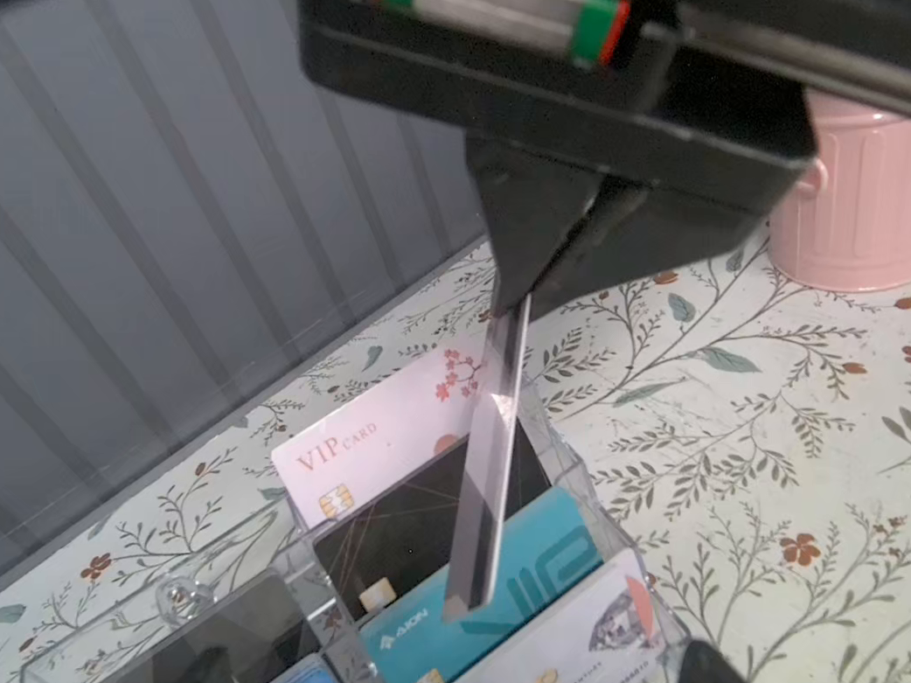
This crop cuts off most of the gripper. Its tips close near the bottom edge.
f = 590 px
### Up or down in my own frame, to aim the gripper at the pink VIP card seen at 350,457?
down

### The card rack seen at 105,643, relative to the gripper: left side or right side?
left

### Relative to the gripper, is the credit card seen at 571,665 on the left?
no

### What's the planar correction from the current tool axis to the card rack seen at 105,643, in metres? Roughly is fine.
left: 0.19m, then down: 0.19m

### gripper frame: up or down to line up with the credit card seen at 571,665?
down

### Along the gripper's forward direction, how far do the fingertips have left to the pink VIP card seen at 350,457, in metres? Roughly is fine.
~0.12m

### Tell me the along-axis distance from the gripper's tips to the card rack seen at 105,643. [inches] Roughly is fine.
~6in

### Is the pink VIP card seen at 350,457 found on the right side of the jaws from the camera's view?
no

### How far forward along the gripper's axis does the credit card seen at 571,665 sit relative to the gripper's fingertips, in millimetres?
~77mm

